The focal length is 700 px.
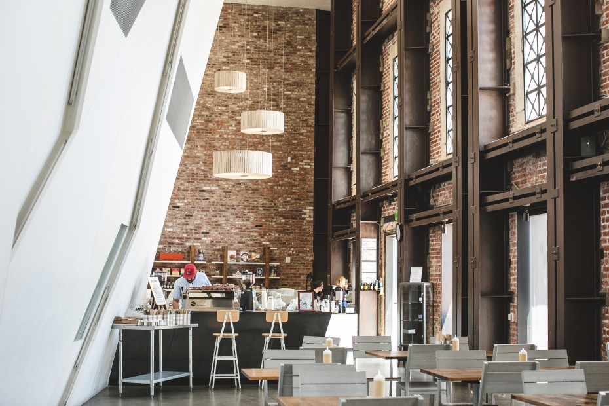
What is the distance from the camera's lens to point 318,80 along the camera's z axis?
18.2 m

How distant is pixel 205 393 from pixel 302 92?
428 inches

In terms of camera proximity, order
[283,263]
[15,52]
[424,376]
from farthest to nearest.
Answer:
1. [283,263]
2. [424,376]
3. [15,52]

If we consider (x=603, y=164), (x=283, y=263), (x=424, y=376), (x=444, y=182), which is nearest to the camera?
(x=603, y=164)

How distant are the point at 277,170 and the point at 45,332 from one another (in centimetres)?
1286

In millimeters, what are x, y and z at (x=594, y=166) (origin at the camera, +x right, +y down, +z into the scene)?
(2882, -361, 6938)

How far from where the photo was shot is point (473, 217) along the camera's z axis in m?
9.49

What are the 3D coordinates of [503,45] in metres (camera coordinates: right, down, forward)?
(2.74, -2.17, 9.62)

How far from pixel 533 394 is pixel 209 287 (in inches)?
285

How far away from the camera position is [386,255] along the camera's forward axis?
1424 cm

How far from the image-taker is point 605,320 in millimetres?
7246

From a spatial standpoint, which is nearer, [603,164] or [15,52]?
[15,52]

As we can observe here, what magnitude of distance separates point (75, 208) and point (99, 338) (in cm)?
304

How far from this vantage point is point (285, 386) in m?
4.98

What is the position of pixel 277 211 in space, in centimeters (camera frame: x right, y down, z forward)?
(-70, 21, 1806)

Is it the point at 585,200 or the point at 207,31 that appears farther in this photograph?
the point at 207,31

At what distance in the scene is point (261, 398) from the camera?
865 cm

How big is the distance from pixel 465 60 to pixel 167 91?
15.3 feet

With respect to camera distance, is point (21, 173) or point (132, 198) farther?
point (132, 198)

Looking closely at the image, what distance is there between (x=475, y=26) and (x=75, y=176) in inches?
255

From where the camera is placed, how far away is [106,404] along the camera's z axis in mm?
7867

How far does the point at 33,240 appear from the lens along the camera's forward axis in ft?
14.7

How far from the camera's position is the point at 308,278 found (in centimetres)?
1777
